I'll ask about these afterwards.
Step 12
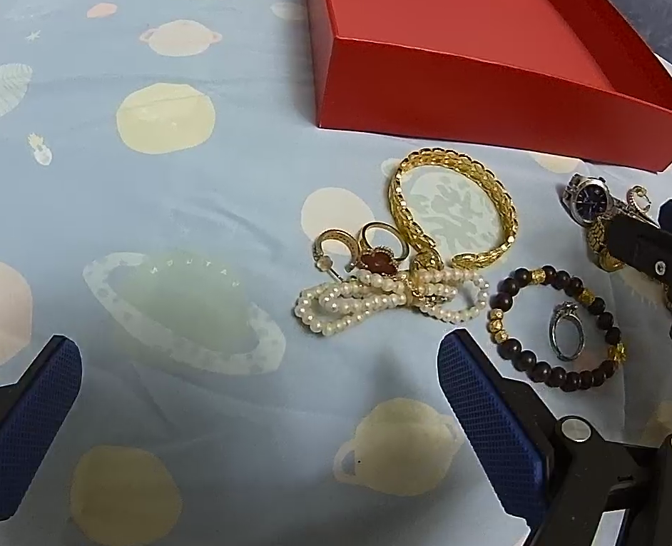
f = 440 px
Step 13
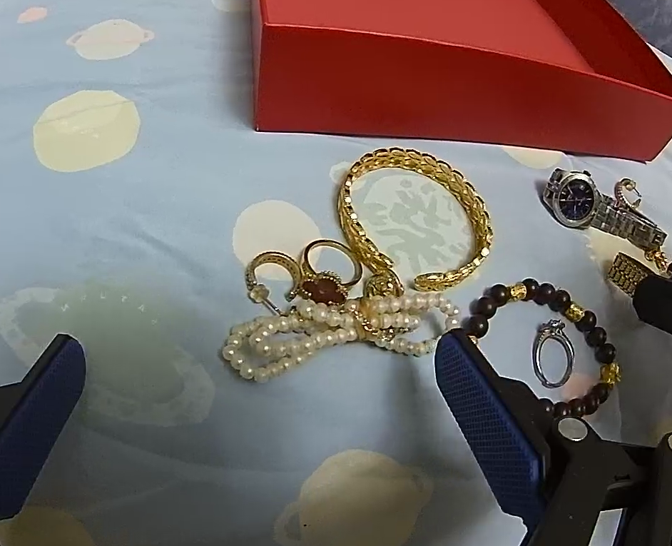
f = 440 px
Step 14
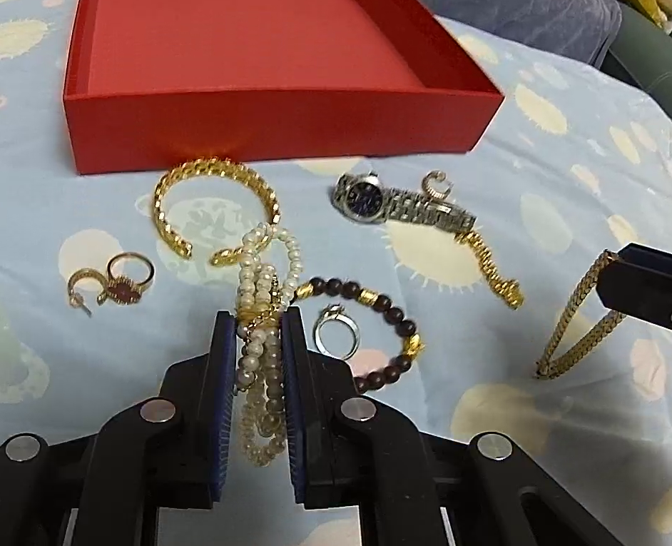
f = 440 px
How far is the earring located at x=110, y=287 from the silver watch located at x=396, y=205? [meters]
0.146
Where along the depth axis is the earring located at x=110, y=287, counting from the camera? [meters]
0.162
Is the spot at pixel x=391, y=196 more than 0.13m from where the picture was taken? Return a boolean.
true
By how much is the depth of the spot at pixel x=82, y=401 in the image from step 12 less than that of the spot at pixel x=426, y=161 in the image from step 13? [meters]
0.051
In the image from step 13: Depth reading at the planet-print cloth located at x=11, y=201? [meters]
0.124
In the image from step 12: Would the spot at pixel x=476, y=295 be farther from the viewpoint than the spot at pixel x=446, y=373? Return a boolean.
true
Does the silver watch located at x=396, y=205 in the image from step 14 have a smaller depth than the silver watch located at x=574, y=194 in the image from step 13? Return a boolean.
false
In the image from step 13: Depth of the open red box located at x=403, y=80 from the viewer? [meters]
0.149
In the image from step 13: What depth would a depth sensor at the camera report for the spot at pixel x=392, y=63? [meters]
0.141
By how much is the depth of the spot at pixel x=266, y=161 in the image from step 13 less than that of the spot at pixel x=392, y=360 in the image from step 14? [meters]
0.033
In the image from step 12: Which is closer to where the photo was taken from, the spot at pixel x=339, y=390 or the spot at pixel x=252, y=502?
spot at pixel x=252, y=502
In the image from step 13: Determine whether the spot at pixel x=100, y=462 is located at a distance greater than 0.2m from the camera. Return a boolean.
false
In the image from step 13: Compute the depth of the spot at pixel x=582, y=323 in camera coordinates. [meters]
0.155
